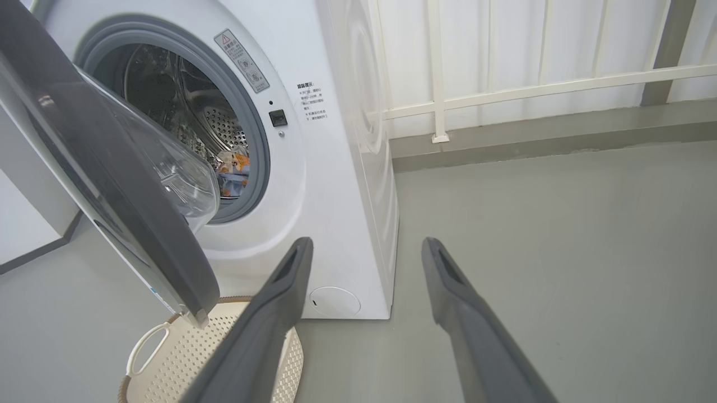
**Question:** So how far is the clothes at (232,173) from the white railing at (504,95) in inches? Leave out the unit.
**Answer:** 39.7

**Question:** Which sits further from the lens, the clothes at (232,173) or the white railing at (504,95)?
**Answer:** white railing

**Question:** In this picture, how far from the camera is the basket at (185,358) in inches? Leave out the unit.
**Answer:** 21.5

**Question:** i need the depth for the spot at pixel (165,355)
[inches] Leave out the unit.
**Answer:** 20.3

